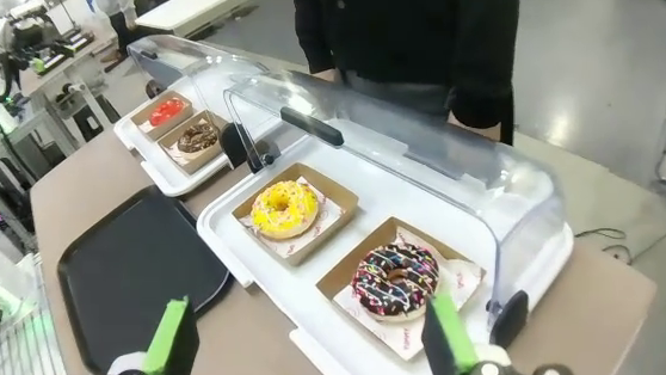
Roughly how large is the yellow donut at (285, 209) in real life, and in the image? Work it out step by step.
True size: about 9.2 cm
Edges: (252, 210), (318, 210)
Apparent size = 318 - 252 = 66 px
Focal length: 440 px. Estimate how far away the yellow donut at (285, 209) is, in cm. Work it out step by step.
Distance = focal length * true size / apparent size = 440 * 9.2 / 66 = 61.3 cm
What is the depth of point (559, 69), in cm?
173.9
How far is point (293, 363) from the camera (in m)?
0.44
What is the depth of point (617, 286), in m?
0.35
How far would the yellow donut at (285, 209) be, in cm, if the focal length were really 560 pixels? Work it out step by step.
Distance = focal length * true size / apparent size = 560 * 9.2 / 66 = 78.1 cm
